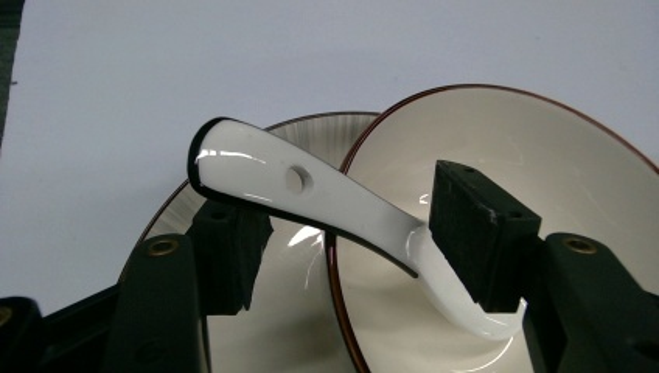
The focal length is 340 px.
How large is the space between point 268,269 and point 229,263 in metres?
0.071

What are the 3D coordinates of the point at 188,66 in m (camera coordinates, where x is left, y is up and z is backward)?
(0.078, 0.067, -0.186)

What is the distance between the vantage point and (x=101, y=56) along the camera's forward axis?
180mm

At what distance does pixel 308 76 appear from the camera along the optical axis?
196mm

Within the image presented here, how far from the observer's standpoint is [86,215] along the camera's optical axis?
0.144 meters

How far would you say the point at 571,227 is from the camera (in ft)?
0.415

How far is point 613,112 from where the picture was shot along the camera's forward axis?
0.221 metres

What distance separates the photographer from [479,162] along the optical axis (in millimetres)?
128

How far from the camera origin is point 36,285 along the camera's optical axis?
0.130 metres

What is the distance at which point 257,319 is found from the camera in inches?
5.16

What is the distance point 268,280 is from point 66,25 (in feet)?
0.598

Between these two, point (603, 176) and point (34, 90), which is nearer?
point (603, 176)

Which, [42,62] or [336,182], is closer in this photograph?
[336,182]

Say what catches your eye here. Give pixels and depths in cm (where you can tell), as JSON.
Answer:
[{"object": "cream bowl", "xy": [546, 148], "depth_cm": 11.8}, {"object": "white ceramic spoon", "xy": [327, 196]}]

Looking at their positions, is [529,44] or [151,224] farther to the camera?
[529,44]

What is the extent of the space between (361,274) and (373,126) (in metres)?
0.071

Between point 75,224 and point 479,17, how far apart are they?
0.903 feet

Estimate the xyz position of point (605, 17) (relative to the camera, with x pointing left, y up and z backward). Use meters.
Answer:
(-0.217, 0.133, -0.264)
